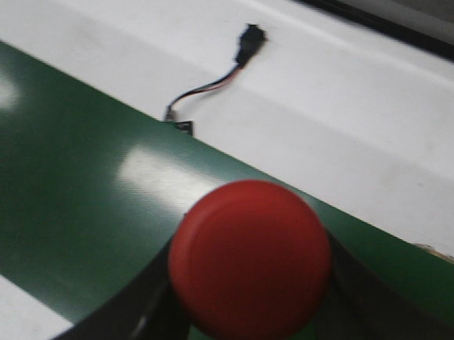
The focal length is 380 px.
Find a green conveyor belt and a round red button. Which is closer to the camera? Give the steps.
Green conveyor belt: at (87, 201), depth ≈ 27.9 cm
Round red button: at (249, 259), depth ≈ 8.4 cm
Compare the depths: 8.4 < 27.9
Answer: round red button
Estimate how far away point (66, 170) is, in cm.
28.7
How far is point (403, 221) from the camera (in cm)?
31.3
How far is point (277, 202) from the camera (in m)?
0.088
